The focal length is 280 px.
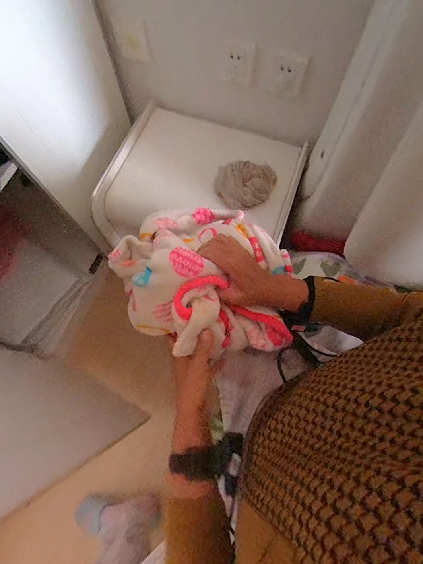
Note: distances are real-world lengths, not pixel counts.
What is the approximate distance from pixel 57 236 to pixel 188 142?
545 mm

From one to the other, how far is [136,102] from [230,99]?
0.948 ft

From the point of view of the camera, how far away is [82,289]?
100.7cm

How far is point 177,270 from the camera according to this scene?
0.390m

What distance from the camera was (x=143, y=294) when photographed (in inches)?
16.23

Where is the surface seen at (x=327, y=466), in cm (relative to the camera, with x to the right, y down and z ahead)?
(9.1, 14.5, 21.6)

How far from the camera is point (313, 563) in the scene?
179 millimetres

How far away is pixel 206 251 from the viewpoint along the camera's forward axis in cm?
41.7

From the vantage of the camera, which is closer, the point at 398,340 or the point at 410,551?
the point at 410,551

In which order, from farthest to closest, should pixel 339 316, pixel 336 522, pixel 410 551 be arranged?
1. pixel 339 316
2. pixel 336 522
3. pixel 410 551

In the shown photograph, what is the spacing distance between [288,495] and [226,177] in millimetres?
635

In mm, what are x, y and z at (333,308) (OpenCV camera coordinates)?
(185, 40, 417)

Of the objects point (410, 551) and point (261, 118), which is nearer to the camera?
point (410, 551)

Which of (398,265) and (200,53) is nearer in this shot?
(398,265)

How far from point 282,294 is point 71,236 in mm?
826

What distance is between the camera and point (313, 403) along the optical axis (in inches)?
10.58

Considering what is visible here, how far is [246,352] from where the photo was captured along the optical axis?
0.546 metres

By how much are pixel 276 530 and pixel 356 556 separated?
76 mm

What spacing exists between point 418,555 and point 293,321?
0.327 m

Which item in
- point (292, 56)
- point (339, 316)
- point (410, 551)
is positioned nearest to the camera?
point (410, 551)

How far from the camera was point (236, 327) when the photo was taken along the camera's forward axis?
1.494 ft

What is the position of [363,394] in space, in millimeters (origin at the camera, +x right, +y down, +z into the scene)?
(131, 97, 237)

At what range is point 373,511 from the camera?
16.9cm
